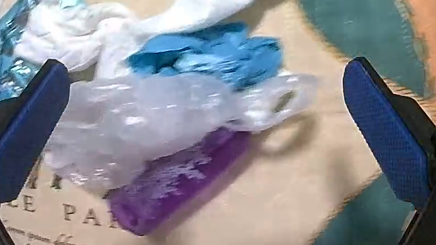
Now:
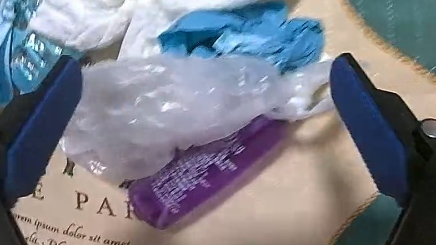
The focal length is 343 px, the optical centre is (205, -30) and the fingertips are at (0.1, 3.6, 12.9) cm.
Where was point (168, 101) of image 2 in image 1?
[131, 116]
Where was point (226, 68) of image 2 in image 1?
[182, 86]
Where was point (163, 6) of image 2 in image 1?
[132, 32]
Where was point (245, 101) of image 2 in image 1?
[196, 115]
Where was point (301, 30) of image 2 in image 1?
[258, 49]
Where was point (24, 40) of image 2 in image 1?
[10, 66]
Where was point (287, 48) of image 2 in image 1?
[245, 66]
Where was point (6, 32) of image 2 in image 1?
out of view
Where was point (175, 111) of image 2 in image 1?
[138, 126]
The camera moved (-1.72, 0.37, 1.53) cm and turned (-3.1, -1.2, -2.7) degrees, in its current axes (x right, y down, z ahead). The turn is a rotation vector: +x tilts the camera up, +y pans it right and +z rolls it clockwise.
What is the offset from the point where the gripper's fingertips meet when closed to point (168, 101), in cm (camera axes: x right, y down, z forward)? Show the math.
Same point in image 1: (131, 116)
Lens distortion: too large to triangulate
Depth ≈ 12.7 cm
Right of the camera ≈ -1.5 cm
Down from the camera ≈ 5.1 cm
From the fingertips = (right, down, depth) - fingertips = (-1.5, 5.1, 12.7) - (0.1, 3.6, 12.9) = (-1.6, 1.5, -0.2) cm
Would the fingertips close on that exact spot? maybe
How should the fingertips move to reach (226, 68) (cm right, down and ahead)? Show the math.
Same point in image 1: (182, 86)
Lens distortion: small
Without the rotation = (182, 86) rotated by (3.1, 1.2, 2.7) degrees = (185, 65)
Shift in x = 185 - 226 = -41 px
Pixels from centre = 185 - 205 = -20 px
Depth = (focal length × move right - pixels from centre × move ahead) / shift = (343 × (-1.72) - (-20) × 1.53) / (-41) = (-589.96 - (-30.6)) / (-41) = -559.36 / (-41) = 13.6 cm
Right of the camera = (x - centre x) × depth / focal length = (226 - 205) × 13.6 / 343 = 0.8 cm
Down from the camera = (y - centre y) × depth / focal length = (68 - (-30)) × 13.6 / 343 = 3.9 cm
From the fingertips = (right, down, depth) - fingertips = (0.8, 3.9, 13.6) - (0.1, 3.6, 12.9) = (0.7, 0.3, 0.7) cm
Would the fingertips close on that exact spot? maybe
